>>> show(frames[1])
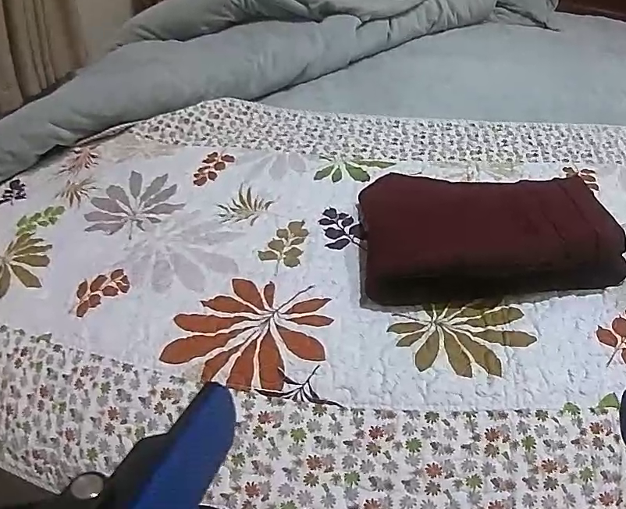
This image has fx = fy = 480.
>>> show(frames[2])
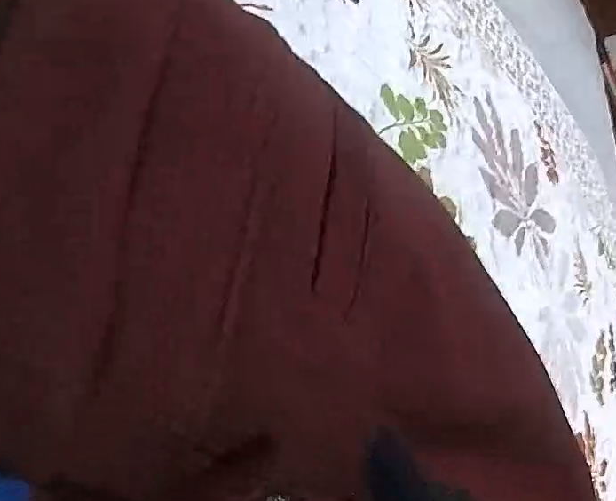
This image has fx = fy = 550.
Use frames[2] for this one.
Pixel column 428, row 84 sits 41.8 centimetres from the camera.
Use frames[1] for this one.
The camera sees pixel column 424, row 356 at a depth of 46.0 centimetres.
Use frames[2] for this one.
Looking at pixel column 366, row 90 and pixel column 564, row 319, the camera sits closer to pixel column 366, row 90.
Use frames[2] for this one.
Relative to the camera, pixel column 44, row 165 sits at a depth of 11.1 centimetres.
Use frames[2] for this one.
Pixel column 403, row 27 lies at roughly 42.1 centimetres from the camera.
